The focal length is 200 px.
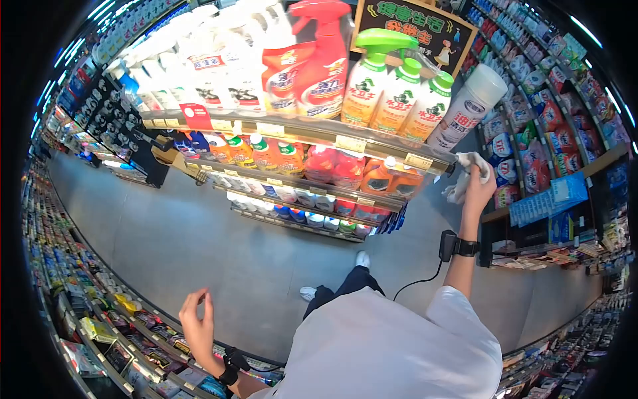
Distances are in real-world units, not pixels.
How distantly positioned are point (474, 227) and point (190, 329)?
601 mm

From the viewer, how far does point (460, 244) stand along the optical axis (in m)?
0.385

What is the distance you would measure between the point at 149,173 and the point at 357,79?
201.9 centimetres

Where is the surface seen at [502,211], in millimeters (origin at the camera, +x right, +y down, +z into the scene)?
(1526, 69, 1380)

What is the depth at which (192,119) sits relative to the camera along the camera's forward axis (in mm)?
421

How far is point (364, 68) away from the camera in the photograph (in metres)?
0.277

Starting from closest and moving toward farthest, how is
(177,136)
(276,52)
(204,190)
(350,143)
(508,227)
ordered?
(276,52)
(350,143)
(177,136)
(508,227)
(204,190)

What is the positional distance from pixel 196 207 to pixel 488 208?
9.077ft

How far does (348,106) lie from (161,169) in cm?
197.2

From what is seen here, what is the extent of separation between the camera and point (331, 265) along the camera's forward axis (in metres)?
1.509

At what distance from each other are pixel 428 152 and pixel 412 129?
0.084 m

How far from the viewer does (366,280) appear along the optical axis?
727 millimetres

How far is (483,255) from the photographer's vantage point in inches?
58.54

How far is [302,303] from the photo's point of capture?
1442 mm

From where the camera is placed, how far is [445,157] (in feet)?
1.356

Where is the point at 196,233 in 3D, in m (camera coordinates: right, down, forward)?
(-1.130, 0.238, 1.396)

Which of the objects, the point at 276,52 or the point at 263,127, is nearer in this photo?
the point at 276,52

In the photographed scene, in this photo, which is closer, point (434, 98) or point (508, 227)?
point (434, 98)

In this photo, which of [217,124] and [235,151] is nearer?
[217,124]

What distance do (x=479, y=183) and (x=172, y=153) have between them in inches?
56.72

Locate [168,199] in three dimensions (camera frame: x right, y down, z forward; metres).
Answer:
(-1.546, -0.047, 1.449)

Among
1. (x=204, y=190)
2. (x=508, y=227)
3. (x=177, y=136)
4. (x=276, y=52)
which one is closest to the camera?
(x=276, y=52)

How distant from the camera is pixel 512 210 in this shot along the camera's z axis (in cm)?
116.9
